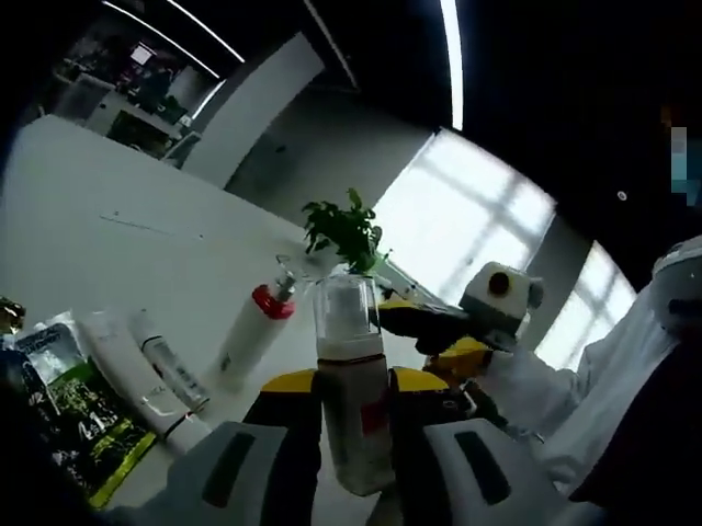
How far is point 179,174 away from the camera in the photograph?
0.694 meters

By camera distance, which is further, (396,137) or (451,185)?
(396,137)

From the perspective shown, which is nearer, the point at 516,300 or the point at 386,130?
the point at 516,300

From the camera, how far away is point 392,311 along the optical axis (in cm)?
20.8

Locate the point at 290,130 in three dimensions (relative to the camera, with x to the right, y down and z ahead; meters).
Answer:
(-1.038, -2.105, 3.169)

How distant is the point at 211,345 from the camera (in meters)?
0.248

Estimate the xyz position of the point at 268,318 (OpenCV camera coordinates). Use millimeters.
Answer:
(-81, 52, 200)

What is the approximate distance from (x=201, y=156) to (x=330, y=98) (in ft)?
7.337

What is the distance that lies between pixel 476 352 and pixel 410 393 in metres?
0.079

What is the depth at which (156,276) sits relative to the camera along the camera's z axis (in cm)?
25.7

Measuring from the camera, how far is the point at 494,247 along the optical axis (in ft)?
7.169

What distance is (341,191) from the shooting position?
109.27 inches

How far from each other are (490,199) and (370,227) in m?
1.964

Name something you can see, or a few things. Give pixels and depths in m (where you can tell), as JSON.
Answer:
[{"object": "clear plastic cap", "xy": [349, 310]}, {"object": "white table", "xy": [132, 208]}, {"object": "green-printed sachet", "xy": [67, 411]}, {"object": "white sleeve", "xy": [592, 384]}, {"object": "small green leafy plant", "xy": [344, 230], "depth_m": 0.942}]

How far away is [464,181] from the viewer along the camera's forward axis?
7.755 feet

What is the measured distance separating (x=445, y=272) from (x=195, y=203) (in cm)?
229.6

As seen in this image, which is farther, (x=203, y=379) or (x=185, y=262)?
(x=185, y=262)

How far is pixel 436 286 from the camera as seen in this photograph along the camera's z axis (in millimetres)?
2352
